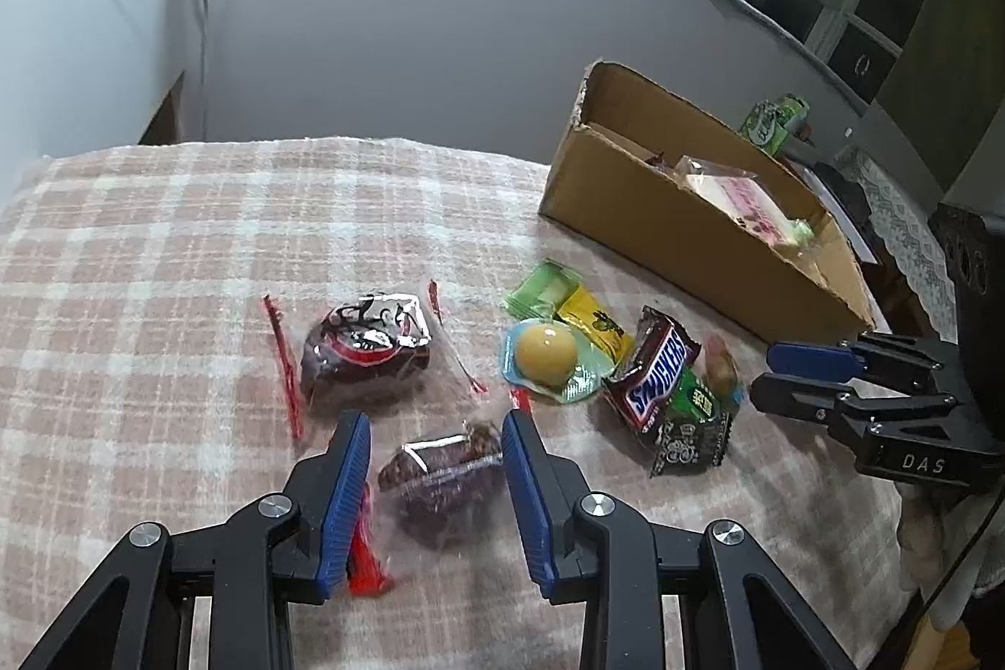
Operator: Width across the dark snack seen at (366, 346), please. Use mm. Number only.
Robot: 32
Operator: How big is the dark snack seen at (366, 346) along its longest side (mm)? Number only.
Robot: 46
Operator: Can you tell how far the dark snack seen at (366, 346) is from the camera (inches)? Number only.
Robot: 5.8
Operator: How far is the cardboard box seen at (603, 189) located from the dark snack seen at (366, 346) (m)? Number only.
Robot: 0.157
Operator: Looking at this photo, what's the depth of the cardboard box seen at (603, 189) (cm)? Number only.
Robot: 22.4
